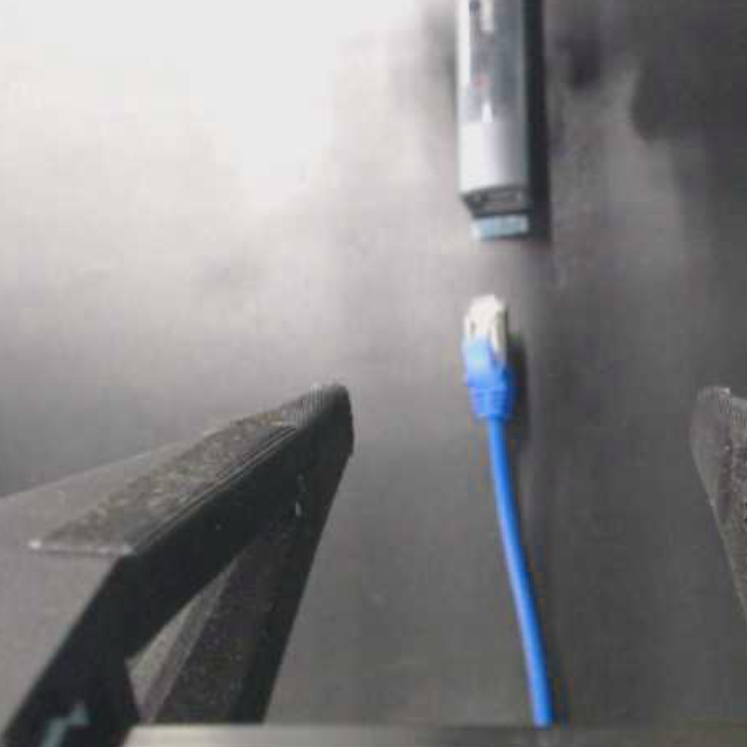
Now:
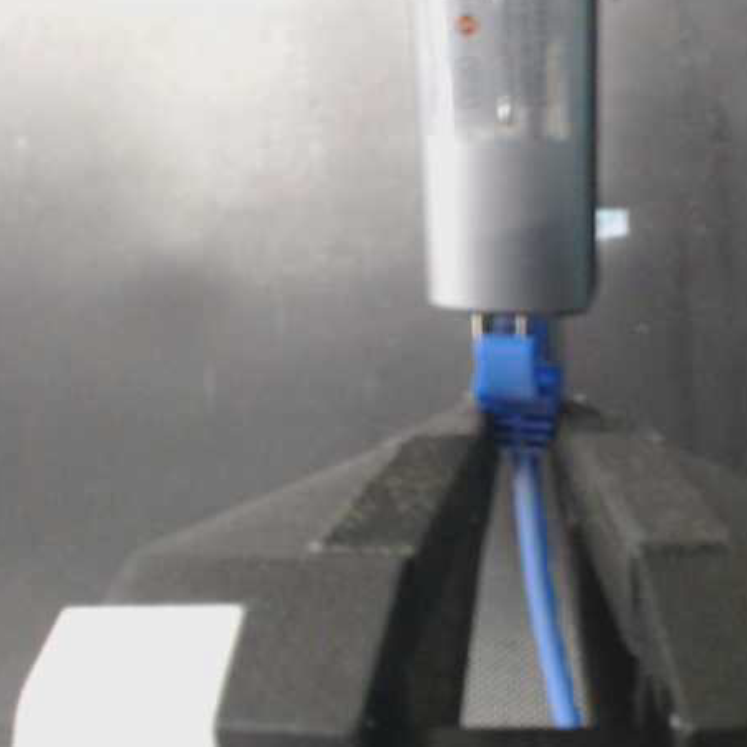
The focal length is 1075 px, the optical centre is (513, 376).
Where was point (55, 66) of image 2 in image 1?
[171, 100]
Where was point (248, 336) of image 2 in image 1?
[292, 268]
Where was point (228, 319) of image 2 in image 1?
[279, 258]
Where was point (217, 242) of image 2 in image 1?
[274, 210]
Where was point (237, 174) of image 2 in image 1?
[289, 168]
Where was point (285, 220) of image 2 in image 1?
[320, 197]
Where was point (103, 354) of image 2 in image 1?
[193, 279]
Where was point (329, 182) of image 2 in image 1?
[350, 174]
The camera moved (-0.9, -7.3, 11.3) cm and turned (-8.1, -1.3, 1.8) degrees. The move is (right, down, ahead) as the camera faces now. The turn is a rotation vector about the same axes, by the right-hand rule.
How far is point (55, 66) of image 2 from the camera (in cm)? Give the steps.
Match in image 1: (171, 100)
Lens distortion: small
Corrected for the turn = (171, 100) rotated by (8.1, 1.3, -1.8) degrees = (171, -55)
Shift in y = -55 - 66 = -121 px
Pixels from centre = -55 - 376 = -431 px
Depth = (focal length * move down - pixels from centre * move ahead) / shift = (1075 * (-7.3) - (-431) * 11.3) / (-121) = (-7847.5 - (-4870.3)) / (-121) = -2977.2 / (-121) = 24.6 cm
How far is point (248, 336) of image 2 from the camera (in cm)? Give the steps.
Match in image 1: (292, 268)
Lens distortion: small
Corrected for the turn = (292, 268) rotated by (8.1, 1.3, -1.8) degrees = (307, 119)
Shift in y = 119 - 336 = -217 px
Pixels from centre = 119 - 376 = -257 px
Depth = (focal length * move down - pixels from centre * move ahead) / shift = (1075 * (-7.3) - (-257) * 11.3) / (-217) = (-7847.5 - (-2904.1)) / (-217) = -4943.4 / (-217) = 22.8 cm
